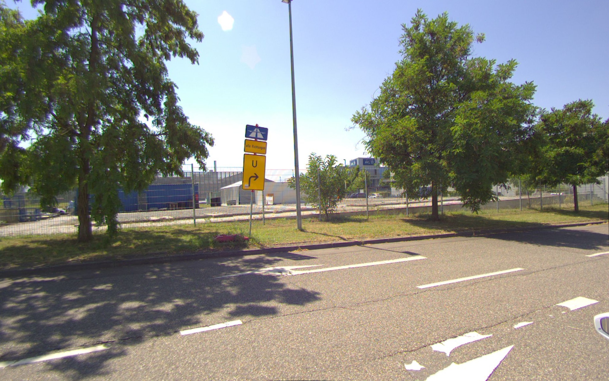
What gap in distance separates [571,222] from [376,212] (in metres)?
9.33

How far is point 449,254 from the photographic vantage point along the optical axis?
7462 mm

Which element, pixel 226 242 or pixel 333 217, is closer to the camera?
pixel 226 242

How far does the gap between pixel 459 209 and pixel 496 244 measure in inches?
350

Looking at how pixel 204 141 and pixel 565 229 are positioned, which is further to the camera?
pixel 565 229

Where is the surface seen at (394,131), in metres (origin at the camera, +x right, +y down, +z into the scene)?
(3.61, -2.43, 12.92)

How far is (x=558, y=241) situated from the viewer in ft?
31.5

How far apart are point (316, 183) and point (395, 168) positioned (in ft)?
13.9

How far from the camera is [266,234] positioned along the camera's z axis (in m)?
9.00

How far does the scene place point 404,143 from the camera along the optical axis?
14.8 metres

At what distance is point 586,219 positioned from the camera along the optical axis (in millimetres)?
15716

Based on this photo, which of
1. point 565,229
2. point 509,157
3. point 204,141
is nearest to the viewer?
point 204,141

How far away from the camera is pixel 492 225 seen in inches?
484

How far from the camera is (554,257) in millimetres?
7342

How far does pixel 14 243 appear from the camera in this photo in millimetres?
7089

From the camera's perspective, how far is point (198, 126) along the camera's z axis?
8.66 meters

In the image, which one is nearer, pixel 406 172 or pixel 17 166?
pixel 17 166

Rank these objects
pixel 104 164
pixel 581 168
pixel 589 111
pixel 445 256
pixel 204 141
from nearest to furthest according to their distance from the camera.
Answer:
pixel 104 164 → pixel 445 256 → pixel 204 141 → pixel 581 168 → pixel 589 111

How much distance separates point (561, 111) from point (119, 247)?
2393 cm

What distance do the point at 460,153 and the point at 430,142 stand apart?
244 cm

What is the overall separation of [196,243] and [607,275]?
8420 mm

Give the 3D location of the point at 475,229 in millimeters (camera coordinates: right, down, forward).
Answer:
(6148, 1282, 11404)

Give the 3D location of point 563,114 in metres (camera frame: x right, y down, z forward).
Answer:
(16.60, -4.88, 20.18)
